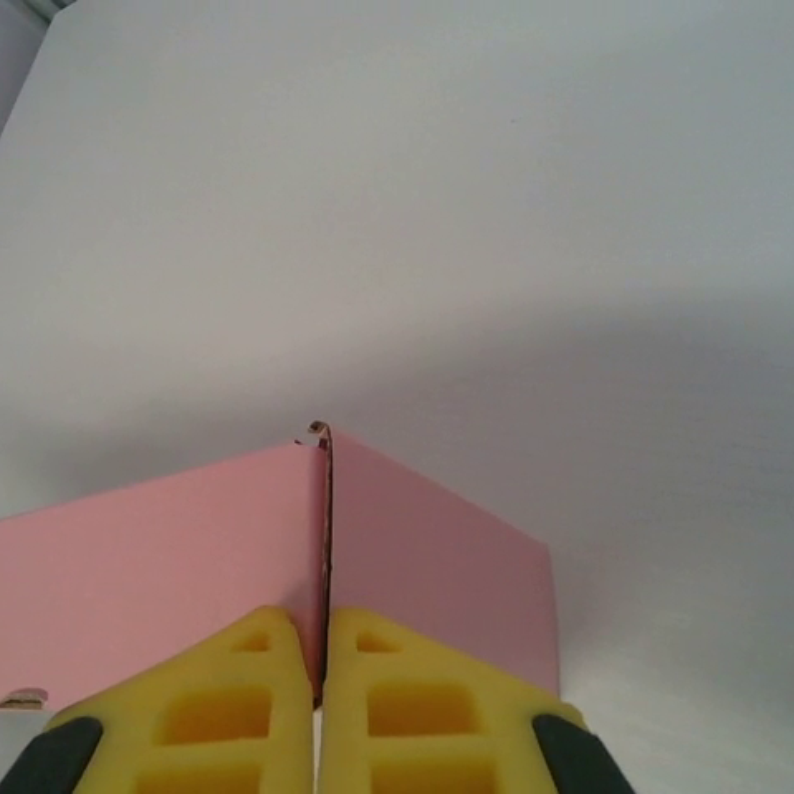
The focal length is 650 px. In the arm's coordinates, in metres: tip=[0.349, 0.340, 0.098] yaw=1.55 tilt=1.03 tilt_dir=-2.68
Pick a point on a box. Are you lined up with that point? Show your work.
Box: at (111, 579)
Going straight down, the gripper lands at: (476, 650)
Offset right in the picture ~ -0.045 m
Offset up in the picture ~ 0.012 m
Picture right, in the arm's axes = (cos(yaw), sin(yaw)) = (cos(1.55), sin(1.55)) = (0.021, 1.000)
Picture up, in the arm's axes = (-sin(yaw), cos(yaw)) = (-1.000, 0.021)
Move = offset right * picture right + offset up * picture up = -0.045 * (0.021, 1.000) + 0.012 * (-1.000, 0.021) = (-0.013, -0.045) m
Goal = tip + move = (0.349, 0.340) + (-0.013, -0.045) = (0.336, 0.295) m
Distance to move = sqrt((-0.013)**2 + (-0.045)**2) = 0.047 m
Lined up (within 0.02 m)? 0.047 >= 0.02, so no
